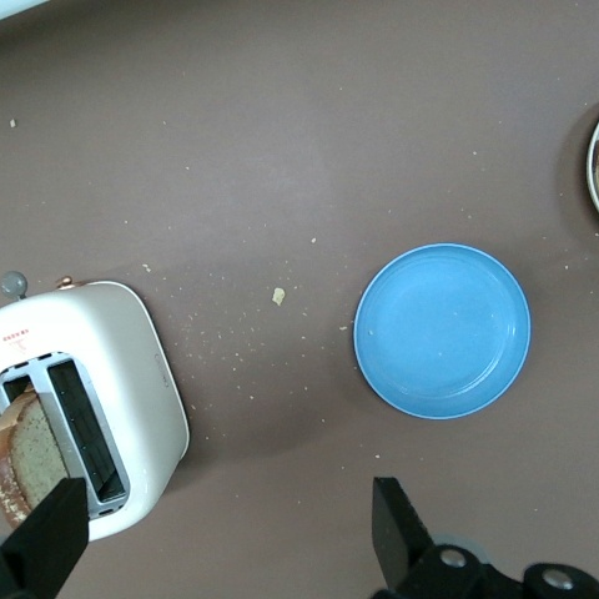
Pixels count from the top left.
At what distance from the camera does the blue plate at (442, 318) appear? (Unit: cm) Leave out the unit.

55

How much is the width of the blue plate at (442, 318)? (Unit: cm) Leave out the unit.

19

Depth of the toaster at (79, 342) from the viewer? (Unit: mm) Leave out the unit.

406

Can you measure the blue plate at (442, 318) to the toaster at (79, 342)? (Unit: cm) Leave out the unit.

39

